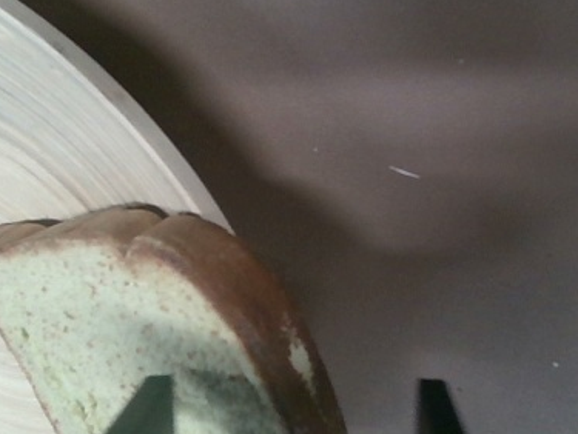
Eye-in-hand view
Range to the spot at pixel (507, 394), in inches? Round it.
8in.
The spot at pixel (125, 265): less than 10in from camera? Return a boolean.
True
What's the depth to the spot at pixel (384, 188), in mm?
180mm.
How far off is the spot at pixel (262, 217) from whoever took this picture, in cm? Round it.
20cm.
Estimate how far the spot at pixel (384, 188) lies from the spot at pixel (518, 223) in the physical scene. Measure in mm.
41mm.
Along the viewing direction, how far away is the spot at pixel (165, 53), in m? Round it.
0.19m.
